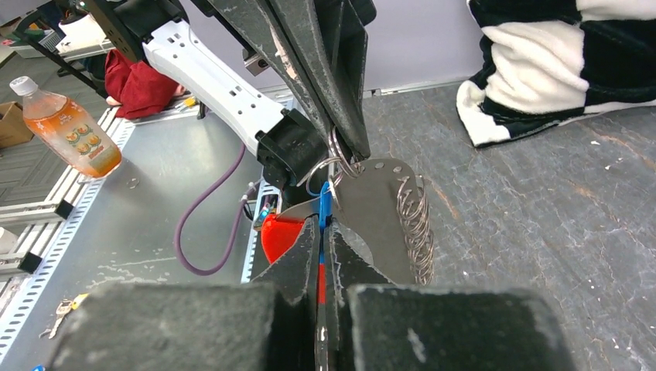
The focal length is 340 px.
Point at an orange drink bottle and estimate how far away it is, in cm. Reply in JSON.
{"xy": [70, 127], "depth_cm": 57.2}
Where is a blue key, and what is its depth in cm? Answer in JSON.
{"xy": [325, 202], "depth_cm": 14.5}
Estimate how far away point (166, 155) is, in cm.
66.7
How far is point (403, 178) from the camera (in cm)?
15.2
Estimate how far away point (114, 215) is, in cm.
59.2
